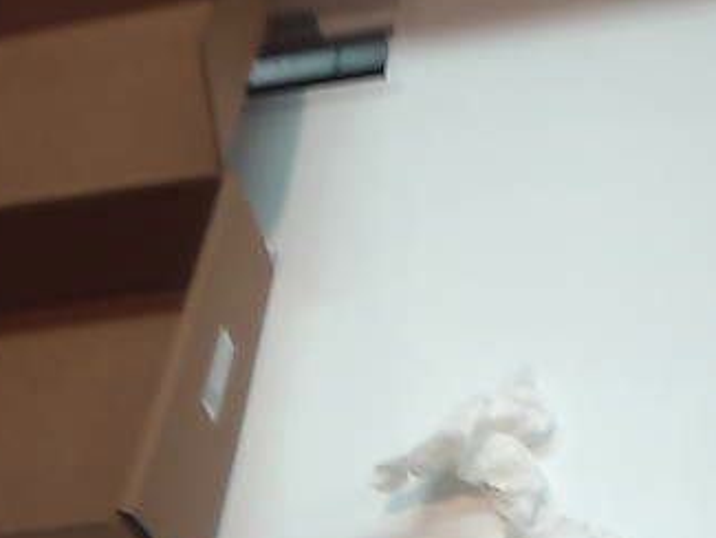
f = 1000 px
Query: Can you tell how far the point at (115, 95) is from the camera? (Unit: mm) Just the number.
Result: 536
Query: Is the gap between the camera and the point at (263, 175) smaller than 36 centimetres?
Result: No
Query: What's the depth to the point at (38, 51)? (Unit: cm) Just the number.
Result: 60.1
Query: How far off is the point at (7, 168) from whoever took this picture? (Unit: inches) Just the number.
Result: 20.0
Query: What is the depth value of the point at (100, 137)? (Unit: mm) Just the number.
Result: 508
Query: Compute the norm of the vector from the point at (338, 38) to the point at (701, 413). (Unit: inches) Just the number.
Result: 14.8
